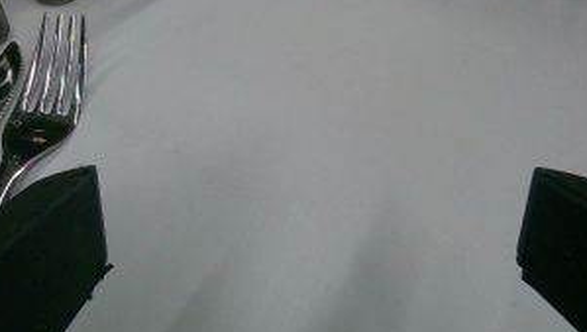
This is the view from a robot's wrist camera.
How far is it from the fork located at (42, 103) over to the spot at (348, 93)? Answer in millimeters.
131
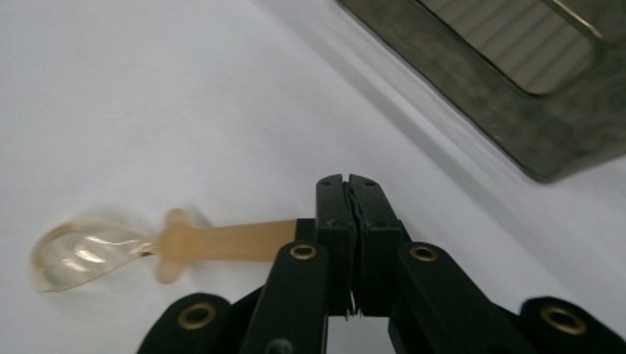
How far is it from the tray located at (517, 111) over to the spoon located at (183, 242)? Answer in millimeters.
144
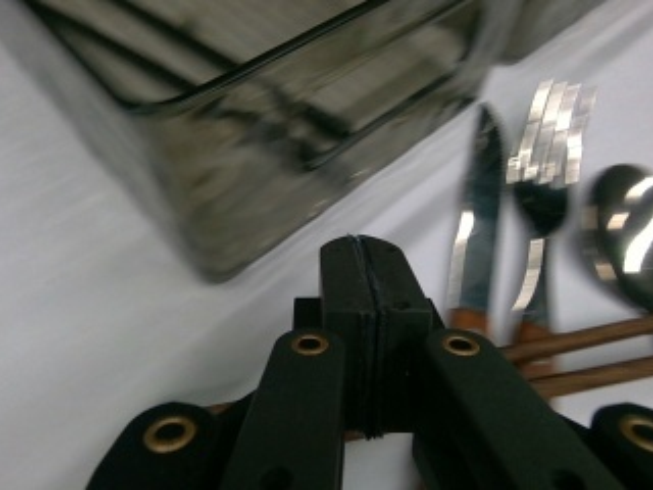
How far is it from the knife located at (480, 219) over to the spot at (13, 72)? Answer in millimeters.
217
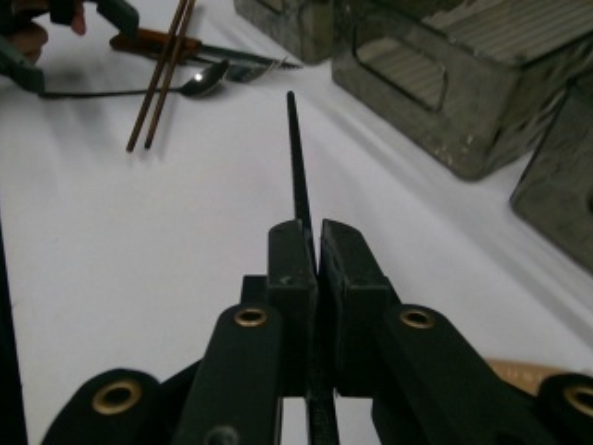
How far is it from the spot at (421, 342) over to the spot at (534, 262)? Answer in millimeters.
178
